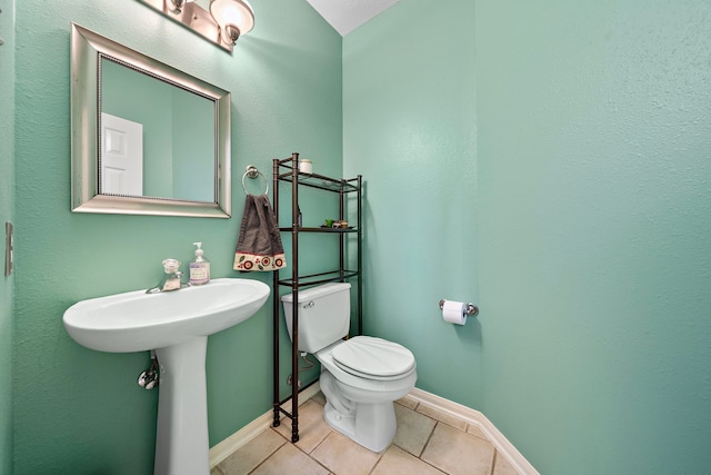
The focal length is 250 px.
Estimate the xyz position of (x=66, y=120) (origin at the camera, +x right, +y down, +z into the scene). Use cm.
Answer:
(-90, -36, 77)

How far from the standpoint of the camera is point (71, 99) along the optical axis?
768 millimetres

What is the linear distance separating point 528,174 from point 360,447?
58.0 inches

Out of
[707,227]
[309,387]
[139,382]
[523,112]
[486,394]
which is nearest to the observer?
[707,227]

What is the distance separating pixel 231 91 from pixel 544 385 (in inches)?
73.2

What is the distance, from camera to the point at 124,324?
0.62 meters

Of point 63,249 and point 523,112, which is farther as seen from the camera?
point 523,112

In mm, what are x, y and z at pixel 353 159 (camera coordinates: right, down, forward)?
(-12, -567, 1807)

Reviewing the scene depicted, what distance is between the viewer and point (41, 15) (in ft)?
2.38

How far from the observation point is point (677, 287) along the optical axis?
2.12ft

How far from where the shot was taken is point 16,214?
2.25 feet

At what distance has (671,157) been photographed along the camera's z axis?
65cm

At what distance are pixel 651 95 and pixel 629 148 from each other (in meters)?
0.14

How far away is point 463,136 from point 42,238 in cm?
173

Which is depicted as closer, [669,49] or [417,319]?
[669,49]

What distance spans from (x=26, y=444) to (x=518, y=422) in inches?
67.7

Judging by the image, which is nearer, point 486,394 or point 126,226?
point 126,226

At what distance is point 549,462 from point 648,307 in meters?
0.71

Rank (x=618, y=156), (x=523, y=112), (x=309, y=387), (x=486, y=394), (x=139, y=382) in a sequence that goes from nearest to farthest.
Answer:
1. (x=618, y=156)
2. (x=139, y=382)
3. (x=523, y=112)
4. (x=486, y=394)
5. (x=309, y=387)

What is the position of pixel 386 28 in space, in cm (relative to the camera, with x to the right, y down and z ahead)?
(20, -139, 165)

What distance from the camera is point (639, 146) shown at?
70 centimetres

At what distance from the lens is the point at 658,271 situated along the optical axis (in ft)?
2.23

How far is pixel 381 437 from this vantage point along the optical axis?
3.90ft
